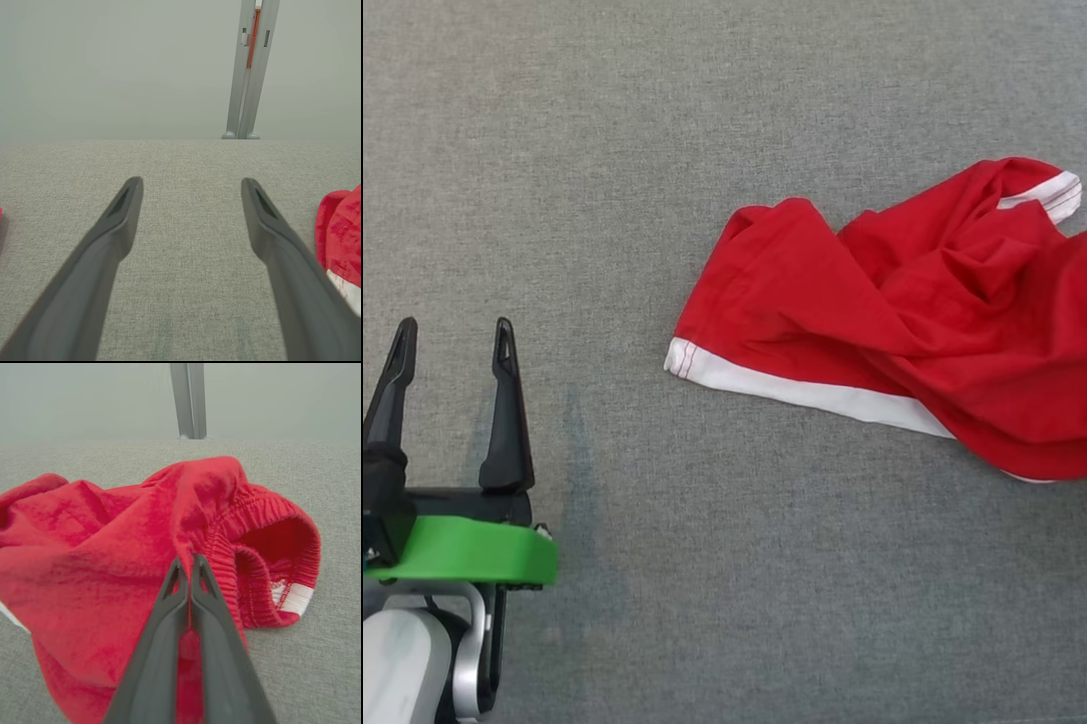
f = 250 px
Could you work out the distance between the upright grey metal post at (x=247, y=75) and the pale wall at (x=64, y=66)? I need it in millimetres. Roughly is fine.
Around 447 mm
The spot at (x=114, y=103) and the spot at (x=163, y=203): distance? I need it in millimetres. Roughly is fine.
Around 471 mm
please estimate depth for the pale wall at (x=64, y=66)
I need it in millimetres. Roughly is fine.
Around 576 mm
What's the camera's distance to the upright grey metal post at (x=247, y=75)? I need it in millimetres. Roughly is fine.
Around 602 mm
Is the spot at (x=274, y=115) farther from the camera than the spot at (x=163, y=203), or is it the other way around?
The spot at (x=274, y=115)
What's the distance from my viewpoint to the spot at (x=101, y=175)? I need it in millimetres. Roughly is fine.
Around 292 mm
